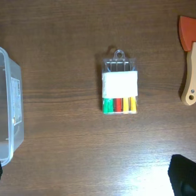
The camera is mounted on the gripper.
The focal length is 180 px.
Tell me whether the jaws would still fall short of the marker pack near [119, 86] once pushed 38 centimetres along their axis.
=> No
